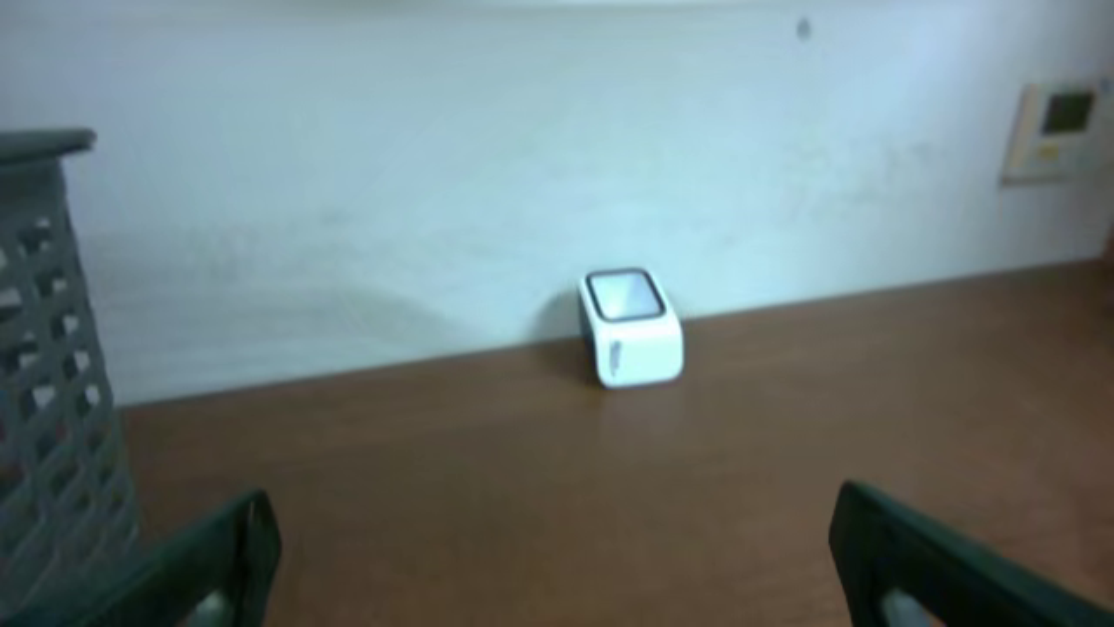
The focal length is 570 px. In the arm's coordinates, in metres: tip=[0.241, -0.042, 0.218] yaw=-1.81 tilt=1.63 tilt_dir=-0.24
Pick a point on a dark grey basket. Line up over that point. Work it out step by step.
Dark grey basket: pixel (67, 495)
Spot straight below the gripper: below the picture
Offset right in the picture ≈ -0.250 m
Offset up in the picture ≈ 0.148 m
Picture right, in the arm's axes = (cos(yaw), sin(yaw)) = (cos(-1.81), sin(-1.81)) = (-0.237, -0.972)
Picture up, in the arm's axes = (-sin(yaw), cos(yaw)) = (0.972, -0.237)
Move = offset right × picture right + offset up × picture up = -0.250 × (-0.237, -0.972) + 0.148 × (0.972, -0.237) = (0.203, 0.208) m
New position = tip + move = (0.241, -0.042) + (0.203, 0.208) = (0.444, 0.166) m
Distance to move = √(0.203² + 0.208²) = 0.291 m
Lined up already (within 0.02 m)? 0.291 ≥ 0.02, so no
